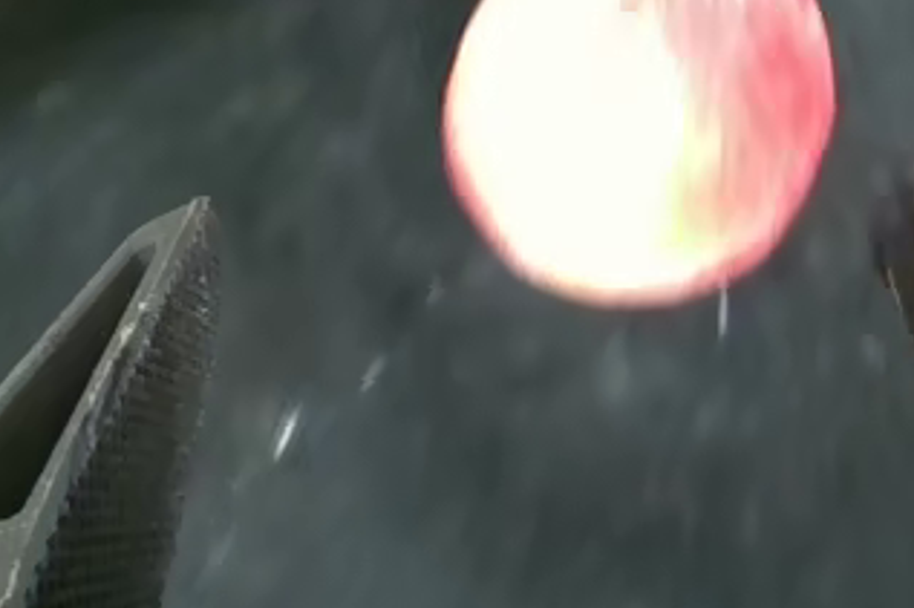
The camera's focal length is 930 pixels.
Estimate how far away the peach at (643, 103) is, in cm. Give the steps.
Real size ≈ 6.6 cm
Edges: (470, 17), (808, 185)
Size in pixels = √((808 - 470)² + (185 - 17)²) = 377 px
Depth = focal length × real size / size in pixels = 930 × 6.6 / 377 = 16.3 cm
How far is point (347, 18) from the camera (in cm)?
19.5
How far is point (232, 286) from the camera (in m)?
0.195
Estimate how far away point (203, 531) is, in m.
0.197
